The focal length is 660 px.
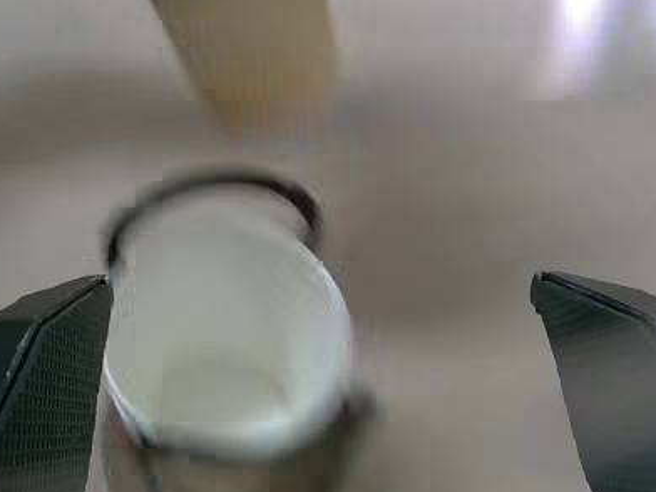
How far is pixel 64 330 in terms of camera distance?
0.08m

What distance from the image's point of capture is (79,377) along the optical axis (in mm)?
86

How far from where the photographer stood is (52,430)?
0.07 meters

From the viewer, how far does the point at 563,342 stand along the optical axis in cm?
9.9

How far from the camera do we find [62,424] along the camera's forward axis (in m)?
0.08

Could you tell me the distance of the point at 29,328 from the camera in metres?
0.07

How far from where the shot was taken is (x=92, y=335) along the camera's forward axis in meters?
0.09
